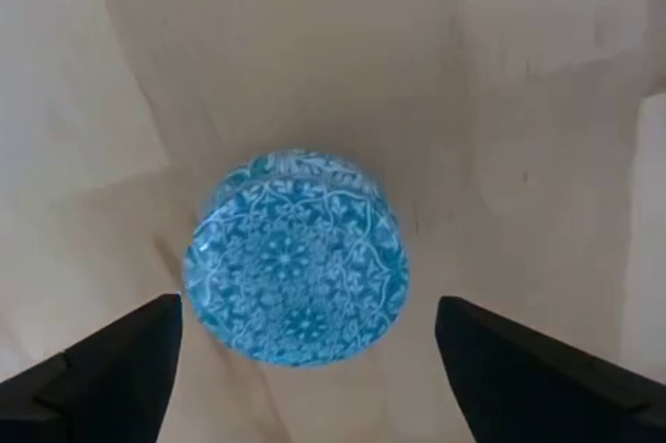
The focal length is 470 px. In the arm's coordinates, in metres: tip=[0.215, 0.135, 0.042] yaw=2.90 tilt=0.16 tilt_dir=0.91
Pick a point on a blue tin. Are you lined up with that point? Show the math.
Blue tin: at (297, 258)
Spot straight below the gripper: (315, 290)
Gap right in the image ~ -0.004 m
Gap up in the image ~ 0.009 m
Image right, in the arm's axes = (cos(yaw), sin(yaw)) = (cos(2.90), sin(2.90)) = (-0.971, 0.239)
Image up, in the arm's axes = (-sin(yaw), cos(yaw)) = (-0.239, -0.971)
Move = gap right * image right + gap up * image up = -0.004 * (-0.971, 0.239) + 0.009 * (-0.239, -0.971) = (0.002, -0.010) m
New position = tip + move = (0.215, 0.135) + (0.002, -0.010) = (0.217, 0.125) m
Distance to move = sqrt(0.002**2 + (-0.010)**2) = 0.010 m
Lined up (within 0.02 m)? 0.010 < 0.02, so yes
